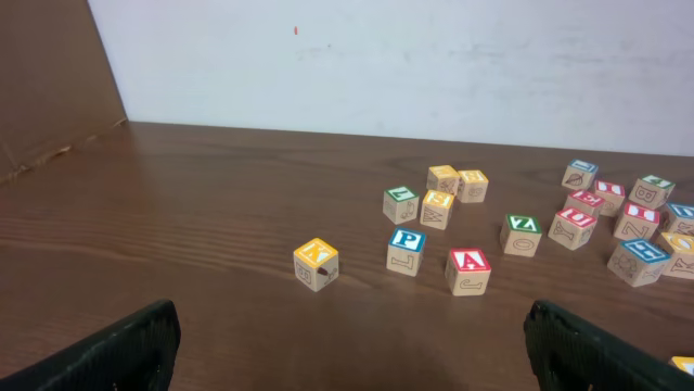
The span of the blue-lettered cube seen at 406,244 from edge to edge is 1.2 inches.
